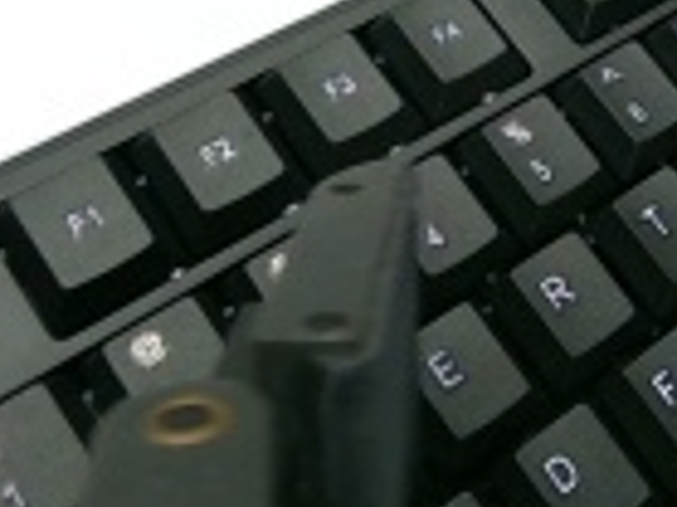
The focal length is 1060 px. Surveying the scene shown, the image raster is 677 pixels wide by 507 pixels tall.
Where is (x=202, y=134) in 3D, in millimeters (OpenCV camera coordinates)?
(-17, -16, 139)

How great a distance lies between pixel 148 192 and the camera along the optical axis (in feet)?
0.457

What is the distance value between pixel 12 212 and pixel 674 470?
0.087m

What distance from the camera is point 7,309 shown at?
0.132 m

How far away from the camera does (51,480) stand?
122mm

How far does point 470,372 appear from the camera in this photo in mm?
132

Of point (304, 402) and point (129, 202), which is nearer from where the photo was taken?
point (304, 402)

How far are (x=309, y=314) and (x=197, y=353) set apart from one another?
51 millimetres

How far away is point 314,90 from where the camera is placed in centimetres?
14.3

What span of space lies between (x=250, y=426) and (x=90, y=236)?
0.068 meters

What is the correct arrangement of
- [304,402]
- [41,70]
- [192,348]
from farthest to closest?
1. [41,70]
2. [192,348]
3. [304,402]

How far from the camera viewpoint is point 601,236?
0.471 ft

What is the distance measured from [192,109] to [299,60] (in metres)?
0.016

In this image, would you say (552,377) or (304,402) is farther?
(552,377)

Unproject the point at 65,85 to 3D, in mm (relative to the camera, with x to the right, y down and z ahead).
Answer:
(-40, -26, 165)

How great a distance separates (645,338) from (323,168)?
0.049m

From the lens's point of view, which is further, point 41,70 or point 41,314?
point 41,70

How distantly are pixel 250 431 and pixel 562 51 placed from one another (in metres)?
0.103

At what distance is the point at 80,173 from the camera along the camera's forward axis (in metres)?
0.135

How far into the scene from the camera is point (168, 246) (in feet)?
0.447

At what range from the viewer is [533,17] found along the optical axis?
0.515 feet

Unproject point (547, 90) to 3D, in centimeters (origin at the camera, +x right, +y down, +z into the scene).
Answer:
(3.1, -2.4, 15.3)

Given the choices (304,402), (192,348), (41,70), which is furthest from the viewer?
(41,70)
